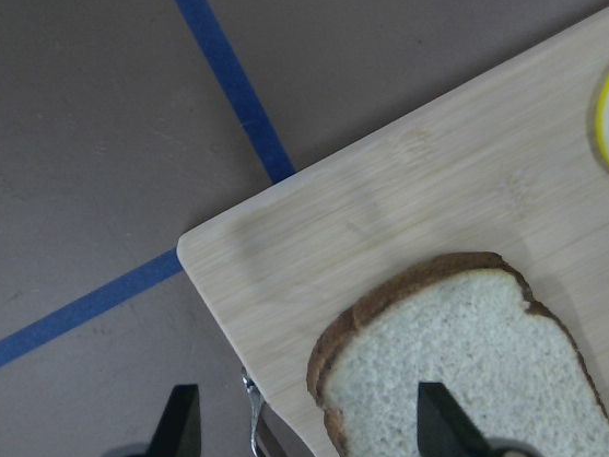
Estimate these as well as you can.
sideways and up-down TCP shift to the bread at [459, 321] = Right by 5.8 centimetres and up by 1.9 centimetres
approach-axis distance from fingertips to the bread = 3.0 centimetres
